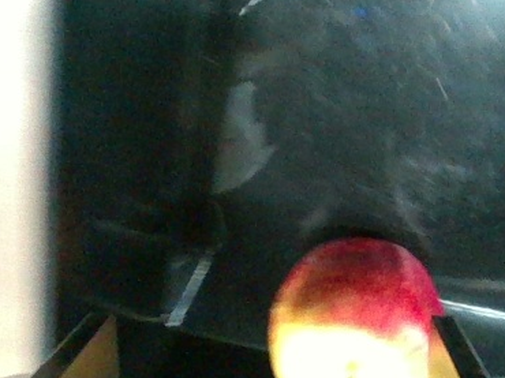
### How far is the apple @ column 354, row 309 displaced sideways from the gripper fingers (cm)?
2.7 cm right.

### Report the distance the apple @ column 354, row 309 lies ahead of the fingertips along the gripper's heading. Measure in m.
0.019 m.

